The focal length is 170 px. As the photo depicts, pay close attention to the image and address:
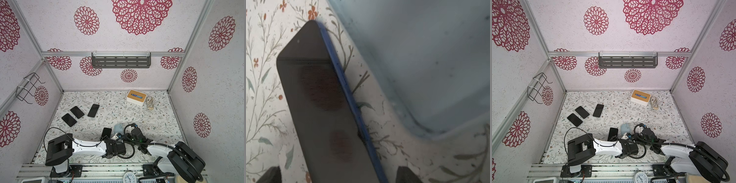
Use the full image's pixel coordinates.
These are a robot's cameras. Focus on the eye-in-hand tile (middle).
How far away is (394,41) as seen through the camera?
4.56 inches

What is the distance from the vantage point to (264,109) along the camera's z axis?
193 millimetres

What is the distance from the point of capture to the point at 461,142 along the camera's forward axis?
10.2 cm

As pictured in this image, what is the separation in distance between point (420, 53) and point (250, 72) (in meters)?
0.218

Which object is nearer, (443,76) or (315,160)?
(443,76)

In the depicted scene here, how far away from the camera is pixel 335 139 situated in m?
0.138

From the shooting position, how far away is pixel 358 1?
126 mm

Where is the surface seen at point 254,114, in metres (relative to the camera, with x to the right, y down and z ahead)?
(-0.156, 0.030, 0.205)

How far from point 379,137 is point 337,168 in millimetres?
47

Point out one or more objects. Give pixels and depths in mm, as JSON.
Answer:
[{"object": "phone", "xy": [331, 119], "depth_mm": 138}]

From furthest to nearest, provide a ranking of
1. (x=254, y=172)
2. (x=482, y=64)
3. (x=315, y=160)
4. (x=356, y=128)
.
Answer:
(x=254, y=172) > (x=315, y=160) > (x=356, y=128) > (x=482, y=64)

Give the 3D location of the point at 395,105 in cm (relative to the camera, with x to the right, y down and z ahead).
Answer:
(1.7, 0.9, 11.6)

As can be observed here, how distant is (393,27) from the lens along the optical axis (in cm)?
11.6

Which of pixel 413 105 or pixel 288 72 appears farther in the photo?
pixel 288 72

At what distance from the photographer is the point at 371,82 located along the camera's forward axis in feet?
0.407

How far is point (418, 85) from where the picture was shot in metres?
0.111

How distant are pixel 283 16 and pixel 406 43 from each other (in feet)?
0.456
